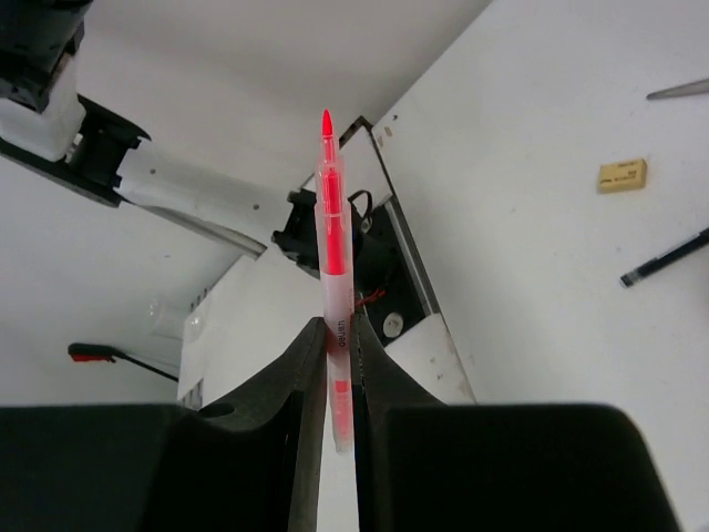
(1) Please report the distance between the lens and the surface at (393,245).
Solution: 54.7 centimeters
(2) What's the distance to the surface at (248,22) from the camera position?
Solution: 60.4 centimeters
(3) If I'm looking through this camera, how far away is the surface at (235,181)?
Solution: 46.0 centimeters
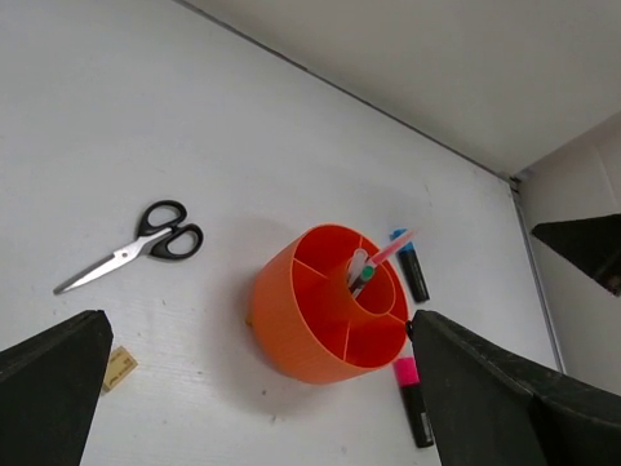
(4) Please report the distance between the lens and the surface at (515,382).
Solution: 9.0 centimeters
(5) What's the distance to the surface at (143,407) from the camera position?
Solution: 40.8 centimeters
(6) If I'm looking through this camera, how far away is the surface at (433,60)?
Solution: 80.1 centimeters
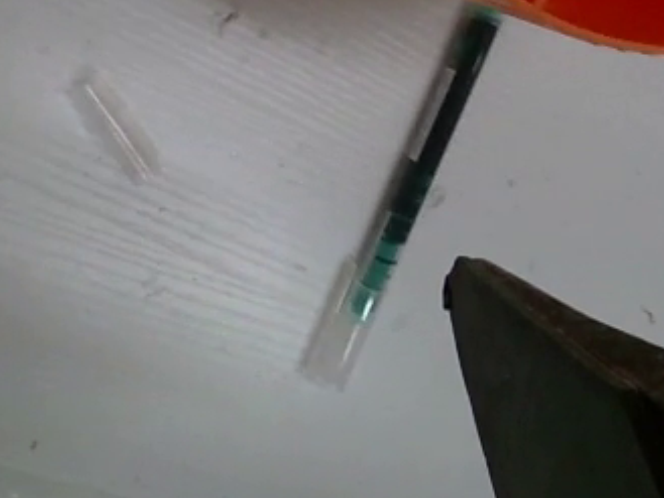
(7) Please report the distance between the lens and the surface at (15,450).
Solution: 25.6 centimeters
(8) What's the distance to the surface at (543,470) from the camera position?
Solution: 10.6 centimeters
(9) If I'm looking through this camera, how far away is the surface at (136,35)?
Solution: 20.9 centimeters
